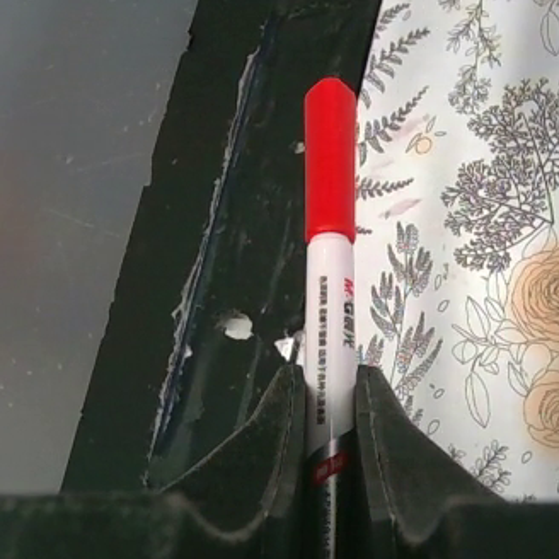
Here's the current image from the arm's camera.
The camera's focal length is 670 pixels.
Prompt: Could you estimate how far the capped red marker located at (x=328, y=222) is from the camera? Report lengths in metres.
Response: Maybe 0.143 metres.

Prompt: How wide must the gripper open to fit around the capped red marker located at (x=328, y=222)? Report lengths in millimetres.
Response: I'd put it at 11 millimetres.

